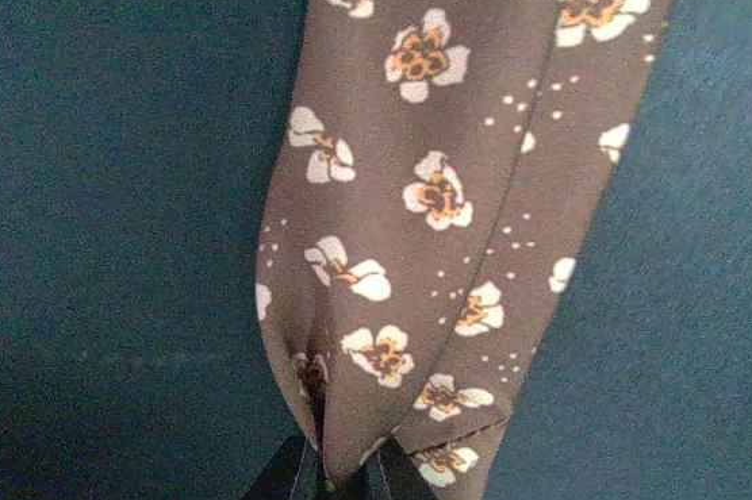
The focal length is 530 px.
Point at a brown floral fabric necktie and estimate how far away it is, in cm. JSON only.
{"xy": [470, 84], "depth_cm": 6.8}
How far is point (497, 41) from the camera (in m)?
0.066
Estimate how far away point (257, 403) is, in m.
0.106
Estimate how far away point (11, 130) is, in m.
0.088
